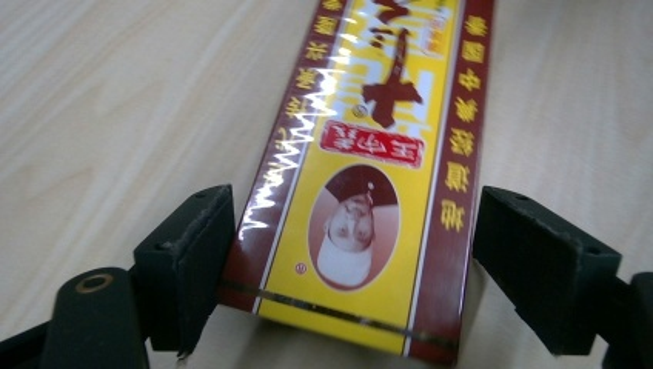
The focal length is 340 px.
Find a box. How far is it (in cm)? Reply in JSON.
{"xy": [347, 262], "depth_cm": 8.3}
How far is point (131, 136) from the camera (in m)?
0.125
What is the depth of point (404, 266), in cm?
8.2
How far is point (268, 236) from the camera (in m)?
0.077
